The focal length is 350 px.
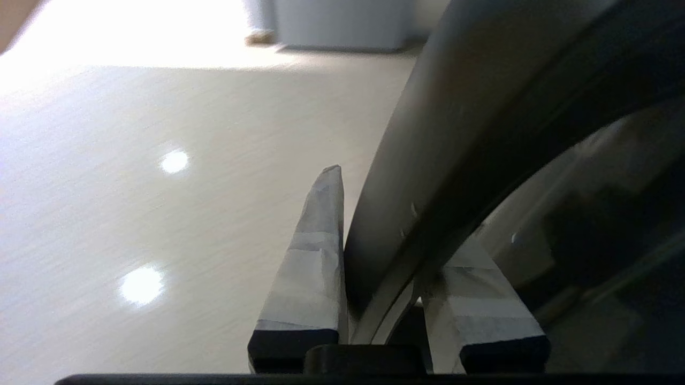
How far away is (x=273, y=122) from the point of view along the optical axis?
43.2cm

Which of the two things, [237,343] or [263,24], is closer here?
[237,343]

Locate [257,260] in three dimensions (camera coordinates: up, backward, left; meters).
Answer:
(-0.061, -0.335, 0.083)

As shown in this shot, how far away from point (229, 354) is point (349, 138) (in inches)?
10.49

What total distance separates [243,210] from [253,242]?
0.128ft

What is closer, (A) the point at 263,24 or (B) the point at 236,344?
(B) the point at 236,344

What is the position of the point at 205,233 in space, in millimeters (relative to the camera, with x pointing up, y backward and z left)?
(-37, -346, 138)

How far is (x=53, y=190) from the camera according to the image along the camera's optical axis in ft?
1.173

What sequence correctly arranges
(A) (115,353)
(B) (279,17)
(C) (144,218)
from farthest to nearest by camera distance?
(B) (279,17)
(C) (144,218)
(A) (115,353)

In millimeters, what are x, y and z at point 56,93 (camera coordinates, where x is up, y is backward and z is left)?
(131, -432, 361)

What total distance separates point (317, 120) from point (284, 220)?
14.7cm

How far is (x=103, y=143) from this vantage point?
1.299 ft

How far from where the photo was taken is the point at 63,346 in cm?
28.3

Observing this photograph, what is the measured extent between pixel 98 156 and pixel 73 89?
5.03 inches

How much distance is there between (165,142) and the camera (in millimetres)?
403

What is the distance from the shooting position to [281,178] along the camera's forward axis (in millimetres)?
388

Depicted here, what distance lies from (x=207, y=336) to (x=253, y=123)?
0.249 meters

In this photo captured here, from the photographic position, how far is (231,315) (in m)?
0.307

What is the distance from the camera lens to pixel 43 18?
72.64 inches

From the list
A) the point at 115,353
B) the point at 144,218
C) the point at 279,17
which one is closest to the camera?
the point at 115,353

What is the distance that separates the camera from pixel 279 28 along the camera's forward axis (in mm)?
1550

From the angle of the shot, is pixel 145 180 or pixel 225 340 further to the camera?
pixel 145 180

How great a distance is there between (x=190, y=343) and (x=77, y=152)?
26.0cm
